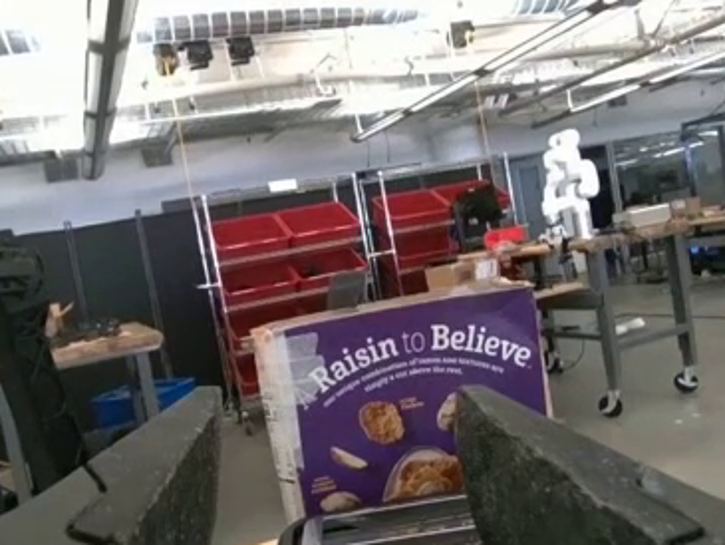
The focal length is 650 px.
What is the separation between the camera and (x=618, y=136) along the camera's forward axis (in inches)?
216.65

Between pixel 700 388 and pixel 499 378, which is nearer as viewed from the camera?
pixel 499 378

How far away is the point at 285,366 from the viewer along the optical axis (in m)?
0.451

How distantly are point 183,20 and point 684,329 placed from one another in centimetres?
324.8

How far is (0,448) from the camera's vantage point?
8.127ft

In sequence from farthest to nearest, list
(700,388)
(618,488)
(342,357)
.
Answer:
1. (700,388)
2. (342,357)
3. (618,488)

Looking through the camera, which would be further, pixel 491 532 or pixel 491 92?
pixel 491 92

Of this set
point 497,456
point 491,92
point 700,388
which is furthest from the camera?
point 491,92

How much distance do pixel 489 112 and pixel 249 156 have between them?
1.969 metres

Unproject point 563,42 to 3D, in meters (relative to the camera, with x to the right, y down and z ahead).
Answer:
(1.536, -1.786, 5.305)

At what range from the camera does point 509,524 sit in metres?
0.087

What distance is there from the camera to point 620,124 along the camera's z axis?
218.03 inches

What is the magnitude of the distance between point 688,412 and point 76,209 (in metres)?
4.096

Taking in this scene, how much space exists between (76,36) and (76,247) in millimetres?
1414

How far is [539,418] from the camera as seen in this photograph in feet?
0.301

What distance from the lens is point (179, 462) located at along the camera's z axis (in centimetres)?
7.3

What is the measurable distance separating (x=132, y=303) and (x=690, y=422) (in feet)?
10.791

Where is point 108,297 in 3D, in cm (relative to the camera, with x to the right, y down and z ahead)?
(-172.9, 16.8, 414.0)

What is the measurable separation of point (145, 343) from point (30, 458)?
7.220 feet

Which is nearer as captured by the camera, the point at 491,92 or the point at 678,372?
the point at 678,372

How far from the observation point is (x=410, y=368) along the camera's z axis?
47.2cm

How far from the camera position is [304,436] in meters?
0.461

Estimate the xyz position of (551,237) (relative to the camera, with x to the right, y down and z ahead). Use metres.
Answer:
(0.990, -0.180, 3.591)
